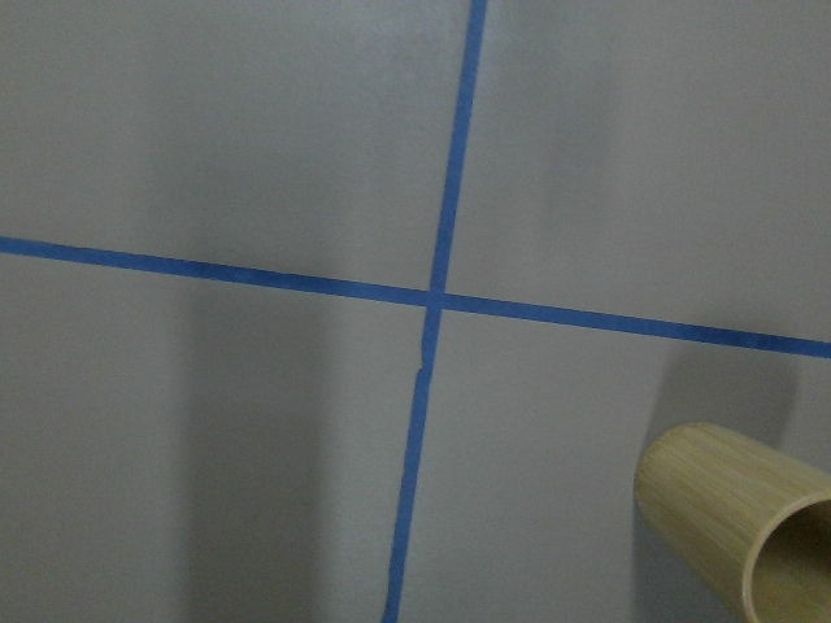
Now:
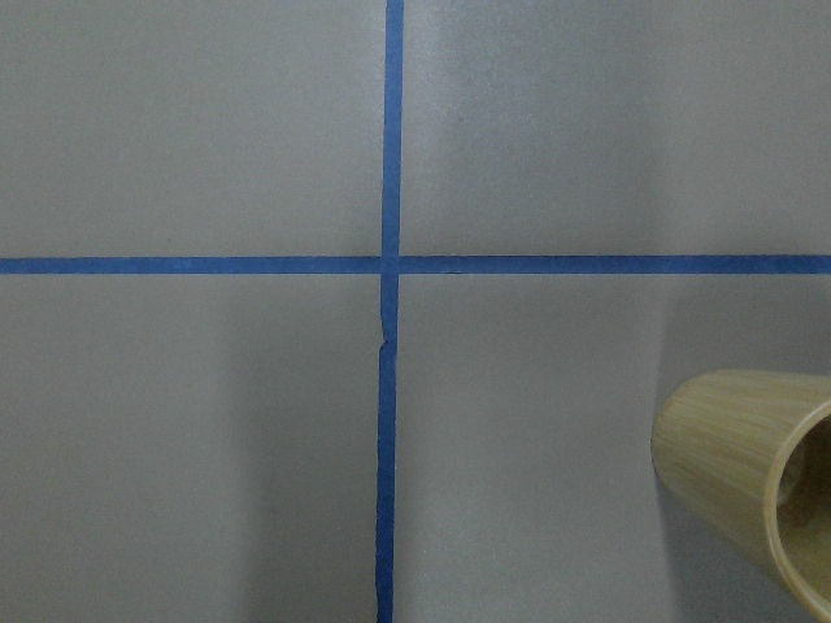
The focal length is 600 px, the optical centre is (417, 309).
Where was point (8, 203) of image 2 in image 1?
[68, 190]
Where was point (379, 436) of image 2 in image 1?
[407, 448]
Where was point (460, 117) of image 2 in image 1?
[514, 175]
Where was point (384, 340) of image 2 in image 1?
[422, 365]
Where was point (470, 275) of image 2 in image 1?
[504, 318]
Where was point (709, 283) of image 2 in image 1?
[702, 350]
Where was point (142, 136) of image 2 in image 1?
[211, 146]
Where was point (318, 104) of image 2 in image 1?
[386, 142]
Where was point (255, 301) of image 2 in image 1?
[307, 317]
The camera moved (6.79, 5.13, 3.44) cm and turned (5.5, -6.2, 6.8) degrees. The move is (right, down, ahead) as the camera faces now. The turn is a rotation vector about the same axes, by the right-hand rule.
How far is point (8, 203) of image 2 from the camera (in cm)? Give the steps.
In image 1: (68, 190)
Lens distortion: small
With the camera's turn undone = (68, 190) rotated by (-5.5, 6.2, -6.8) degrees = (146, 289)
Parallax in x = 146 - 8 = 138 px
Pixels from centre = 146 - 417 = -271 px
Depth = (focal length * move right - pixels from centre * move ahead) / parallax = (600 * 6.79 - (-271) * 3.44) / 138 = (4074 - (-932.24)) / 138 = 5006.24 / 138 = 36.3 cm
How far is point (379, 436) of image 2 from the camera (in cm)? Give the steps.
In image 1: (407, 448)
Lens distortion: small
With the camera's turn undone = (407, 448) rotated by (-5.5, 6.2, -6.8) degrees = (493, 507)
Parallax in x = 493 - 379 = 114 px
Pixels from centre = 493 - 417 = 76 px
Depth = (focal length * move right - pixels from centre * move ahead) / parallax = (600 * 6.79 - 76 * 3.44) / 114 = (4074 - 261.44) / 114 = 3812.56 / 114 = 33.4 cm
